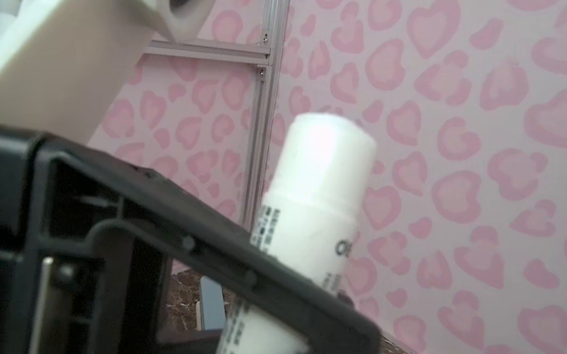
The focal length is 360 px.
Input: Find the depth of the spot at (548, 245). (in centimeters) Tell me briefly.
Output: The estimated depth of the spot at (548, 245) from the camera is 51.1 cm.
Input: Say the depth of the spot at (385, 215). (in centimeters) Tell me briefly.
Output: Seen from the camera, the spot at (385, 215) lies at a depth of 65.3 cm.
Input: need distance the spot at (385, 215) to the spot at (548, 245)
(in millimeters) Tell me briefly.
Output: The 3D distance between the spot at (385, 215) and the spot at (548, 245) comes to 215 mm.
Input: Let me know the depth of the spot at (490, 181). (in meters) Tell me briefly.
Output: The spot at (490, 181) is at a depth of 0.550 m.
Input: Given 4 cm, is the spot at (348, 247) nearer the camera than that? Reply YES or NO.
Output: NO
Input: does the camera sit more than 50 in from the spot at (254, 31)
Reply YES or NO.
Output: NO
